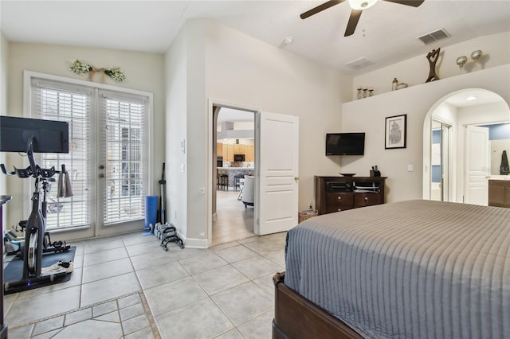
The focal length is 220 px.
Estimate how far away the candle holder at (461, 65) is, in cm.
370.7
